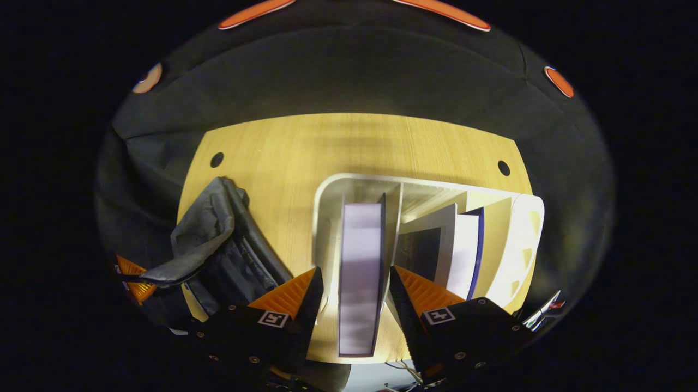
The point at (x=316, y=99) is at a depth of fourteen inches.
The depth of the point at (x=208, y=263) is eleven inches.
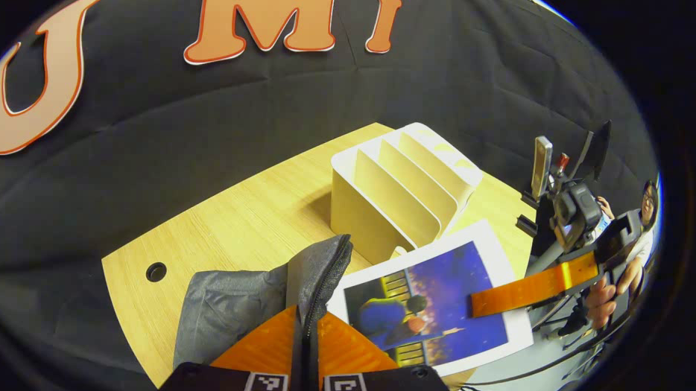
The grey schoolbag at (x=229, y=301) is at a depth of thirteen inches.
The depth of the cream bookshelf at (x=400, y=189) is seventeen inches.
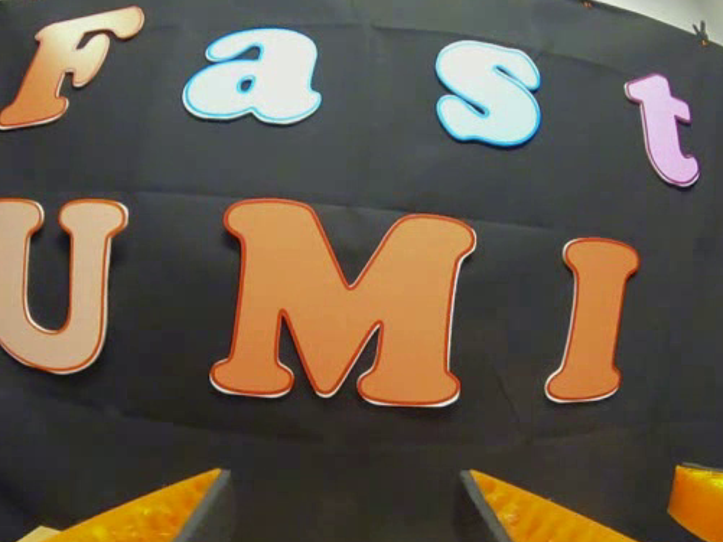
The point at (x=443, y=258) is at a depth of twenty-six inches.
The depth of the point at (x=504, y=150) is twenty-seven inches.
